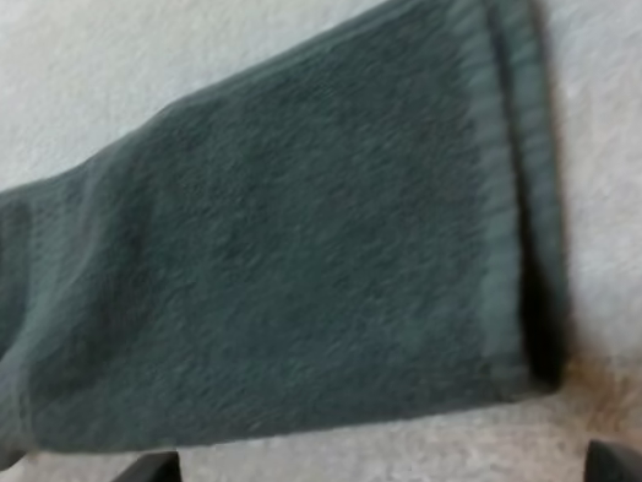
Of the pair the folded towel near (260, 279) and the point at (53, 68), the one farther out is the point at (53, 68).
